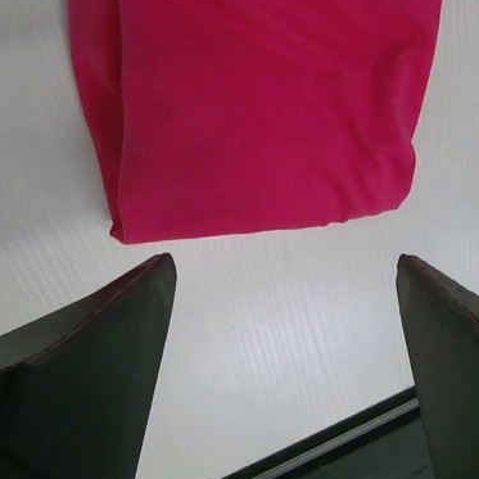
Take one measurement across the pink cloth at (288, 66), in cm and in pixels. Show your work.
Physical size ≈ 18.3 cm
Opposite edges: (73, 66), (429, 66)
Apparent size = 429 − 73 = 356 px
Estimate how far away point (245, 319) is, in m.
0.34
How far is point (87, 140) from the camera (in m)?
0.27
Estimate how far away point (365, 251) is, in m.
0.36
